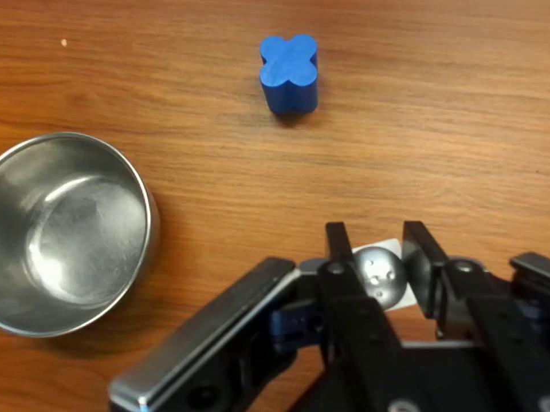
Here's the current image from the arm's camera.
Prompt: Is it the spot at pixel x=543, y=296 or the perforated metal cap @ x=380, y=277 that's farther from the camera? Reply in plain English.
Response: I think the perforated metal cap @ x=380, y=277.

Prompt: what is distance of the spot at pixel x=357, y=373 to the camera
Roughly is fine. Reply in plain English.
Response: The spot at pixel x=357, y=373 sits about 8 cm away.

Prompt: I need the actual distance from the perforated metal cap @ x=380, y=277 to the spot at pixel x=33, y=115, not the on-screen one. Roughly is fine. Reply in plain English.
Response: Just about 30 cm.

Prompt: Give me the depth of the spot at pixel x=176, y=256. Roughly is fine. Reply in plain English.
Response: Its depth is about 30 cm.

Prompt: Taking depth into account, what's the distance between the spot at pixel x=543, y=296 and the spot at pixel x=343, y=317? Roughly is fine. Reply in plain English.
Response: Around 6 cm.

